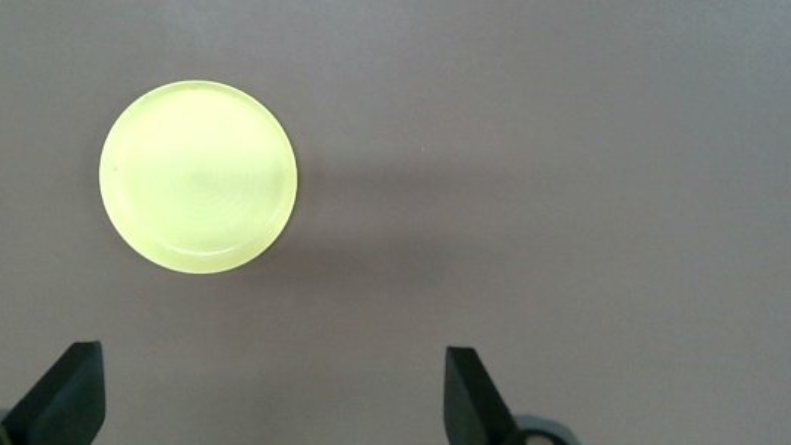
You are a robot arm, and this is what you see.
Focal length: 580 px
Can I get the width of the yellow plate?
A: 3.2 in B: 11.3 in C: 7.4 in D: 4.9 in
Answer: C
